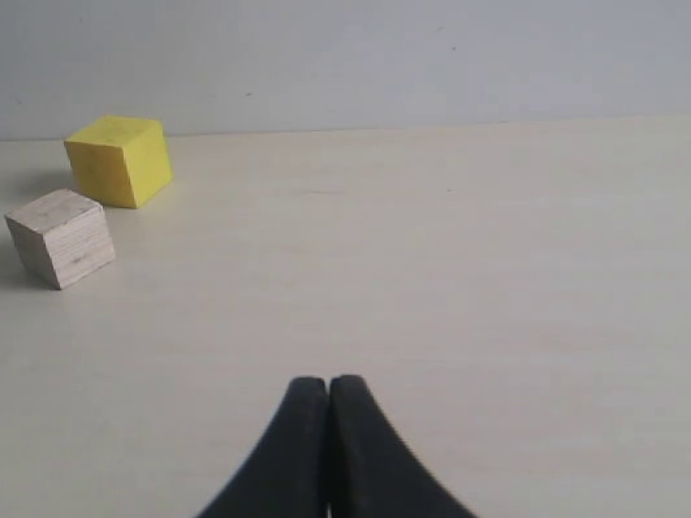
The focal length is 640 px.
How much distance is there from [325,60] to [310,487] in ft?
1.998

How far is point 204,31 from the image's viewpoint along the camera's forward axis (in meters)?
0.631

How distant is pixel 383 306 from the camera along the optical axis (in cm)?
43.6

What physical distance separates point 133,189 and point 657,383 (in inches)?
16.61

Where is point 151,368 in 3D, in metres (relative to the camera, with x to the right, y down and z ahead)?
(-0.120, 0.068, 0.394)

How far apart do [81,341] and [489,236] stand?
1.005 feet

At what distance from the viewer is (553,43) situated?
0.631 metres

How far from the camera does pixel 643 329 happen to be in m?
0.408

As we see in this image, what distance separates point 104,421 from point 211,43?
414 millimetres

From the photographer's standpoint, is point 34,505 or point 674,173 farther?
point 674,173

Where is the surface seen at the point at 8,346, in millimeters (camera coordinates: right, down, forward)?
(-221, 57, 416)

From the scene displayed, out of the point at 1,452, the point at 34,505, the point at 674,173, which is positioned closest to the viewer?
the point at 34,505

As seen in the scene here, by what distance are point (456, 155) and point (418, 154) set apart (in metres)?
0.036

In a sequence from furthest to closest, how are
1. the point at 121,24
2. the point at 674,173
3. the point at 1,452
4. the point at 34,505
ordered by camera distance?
the point at 121,24 > the point at 674,173 > the point at 1,452 > the point at 34,505

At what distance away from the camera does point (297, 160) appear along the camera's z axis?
629 mm

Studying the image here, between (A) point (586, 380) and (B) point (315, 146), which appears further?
(B) point (315, 146)

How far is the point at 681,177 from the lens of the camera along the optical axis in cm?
56.6

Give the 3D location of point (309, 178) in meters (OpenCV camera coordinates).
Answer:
(-0.034, -0.075, 0.597)

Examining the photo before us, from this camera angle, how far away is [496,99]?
0.665 meters

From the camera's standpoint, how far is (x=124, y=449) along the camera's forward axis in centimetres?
34.4

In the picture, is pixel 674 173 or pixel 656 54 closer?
pixel 674 173

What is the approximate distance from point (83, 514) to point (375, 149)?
0.435 m

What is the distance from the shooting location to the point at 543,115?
674 mm
